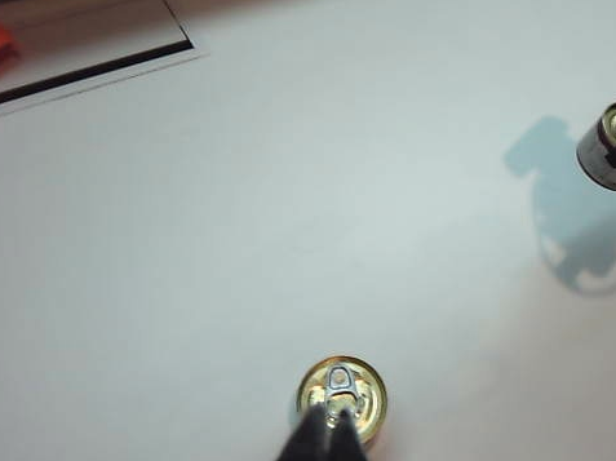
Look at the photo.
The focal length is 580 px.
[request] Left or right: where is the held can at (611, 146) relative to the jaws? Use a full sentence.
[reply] For alignment with the held can at (611, 146), the direction of travel is right.
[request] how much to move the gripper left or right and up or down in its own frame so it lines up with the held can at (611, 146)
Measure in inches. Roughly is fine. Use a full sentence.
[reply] The in-plane displacement from the gripper axis to the held can at (611, 146) amounts to 6 in right and 3 in down.
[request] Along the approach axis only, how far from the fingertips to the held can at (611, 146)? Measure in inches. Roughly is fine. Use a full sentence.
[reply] Depth-wise, along the approach, the held can at (611, 146) lies in front of the fingers by 12 in.
